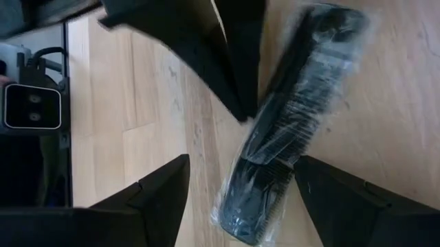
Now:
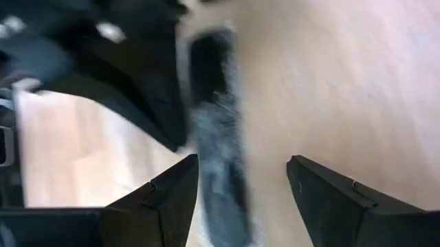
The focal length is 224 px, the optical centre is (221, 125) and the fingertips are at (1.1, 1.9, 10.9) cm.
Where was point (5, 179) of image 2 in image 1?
[53, 142]
